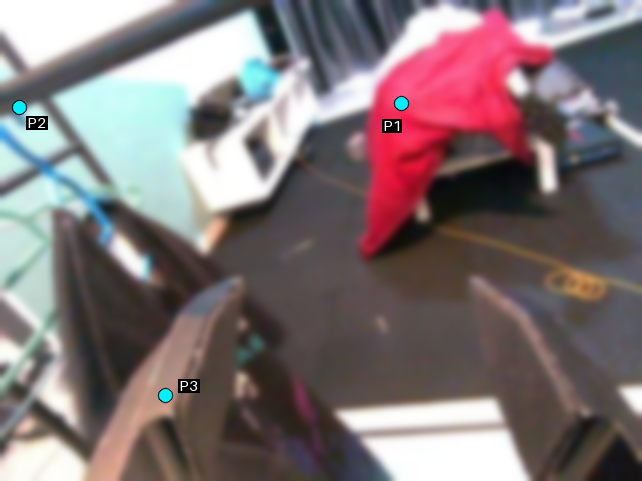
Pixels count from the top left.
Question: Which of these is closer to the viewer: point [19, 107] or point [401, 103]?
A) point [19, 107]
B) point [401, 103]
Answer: A) point [19, 107]

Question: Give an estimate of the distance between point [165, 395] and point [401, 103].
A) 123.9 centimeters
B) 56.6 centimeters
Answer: A) 123.9 centimeters

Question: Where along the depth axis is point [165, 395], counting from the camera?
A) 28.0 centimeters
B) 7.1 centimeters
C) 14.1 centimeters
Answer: B) 7.1 centimeters

